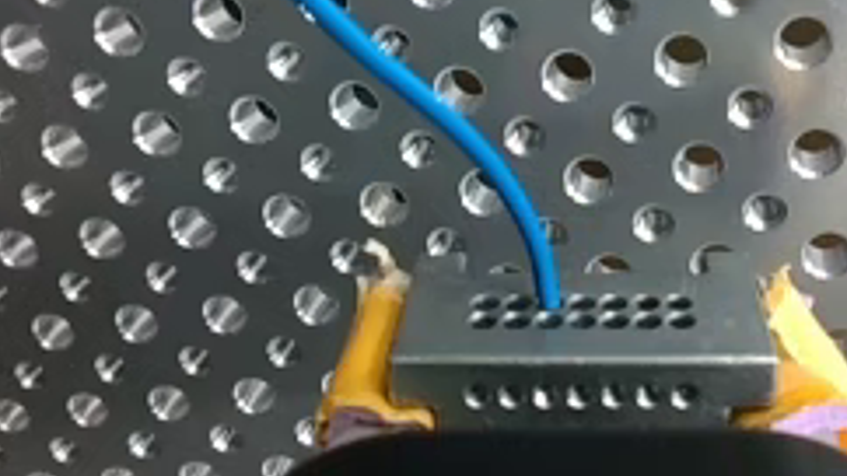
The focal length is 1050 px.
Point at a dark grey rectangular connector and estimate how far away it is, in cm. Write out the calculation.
Location: (656, 355)
Edge pixels: (397, 343), (771, 343)
Apparent size = 771 - 397 = 374 px
Physical size ~ 4.1 cm
Distance from the camera = focal length * physical size / apparent size = 1050 * 4.1 / 374 = 11.5 cm
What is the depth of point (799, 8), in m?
0.172
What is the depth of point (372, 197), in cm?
20.0
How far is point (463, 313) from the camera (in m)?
0.121
